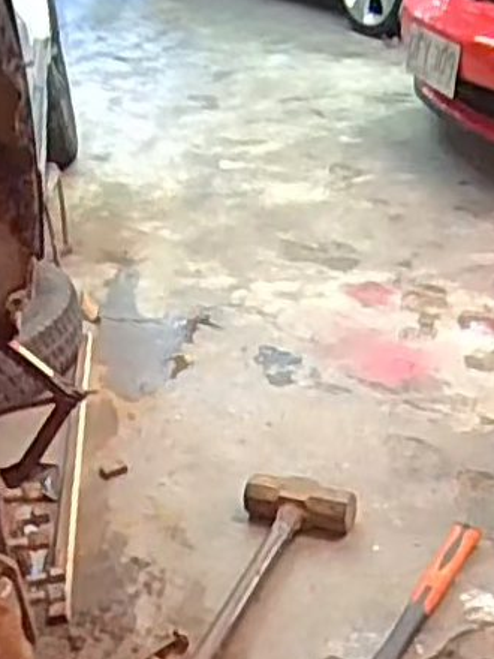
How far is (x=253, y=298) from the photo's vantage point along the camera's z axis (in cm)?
207.0

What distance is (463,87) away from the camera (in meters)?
2.468

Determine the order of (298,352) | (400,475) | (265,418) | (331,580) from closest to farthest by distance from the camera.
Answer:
(331,580), (400,475), (265,418), (298,352)

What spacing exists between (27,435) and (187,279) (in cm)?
74.8

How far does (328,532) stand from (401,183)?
57.77 inches

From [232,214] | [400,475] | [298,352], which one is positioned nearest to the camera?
[400,475]

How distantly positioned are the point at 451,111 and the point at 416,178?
202 millimetres

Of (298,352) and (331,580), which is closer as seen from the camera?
(331,580)

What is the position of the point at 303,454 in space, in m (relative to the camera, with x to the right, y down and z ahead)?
(0.095, 0.215, 1.581)

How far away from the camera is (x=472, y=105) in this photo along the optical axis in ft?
8.092

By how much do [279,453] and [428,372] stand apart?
0.383 metres

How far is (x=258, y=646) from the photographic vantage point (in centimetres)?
119.1

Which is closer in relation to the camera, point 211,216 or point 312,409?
point 312,409

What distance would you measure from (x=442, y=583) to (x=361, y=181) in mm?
1601

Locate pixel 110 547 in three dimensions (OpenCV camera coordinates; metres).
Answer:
(-0.209, 0.332, 1.382)

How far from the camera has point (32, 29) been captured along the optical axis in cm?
246.6

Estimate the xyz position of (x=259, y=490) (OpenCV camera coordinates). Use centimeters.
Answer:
(1.9, 24.9, 141.9)

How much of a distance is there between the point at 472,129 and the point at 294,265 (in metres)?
0.659

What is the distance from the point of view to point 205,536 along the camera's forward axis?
1407mm

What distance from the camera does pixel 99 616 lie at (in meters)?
1.259

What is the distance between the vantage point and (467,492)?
146.9 centimetres

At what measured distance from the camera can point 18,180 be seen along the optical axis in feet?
3.637

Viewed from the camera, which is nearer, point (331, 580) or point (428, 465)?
point (331, 580)
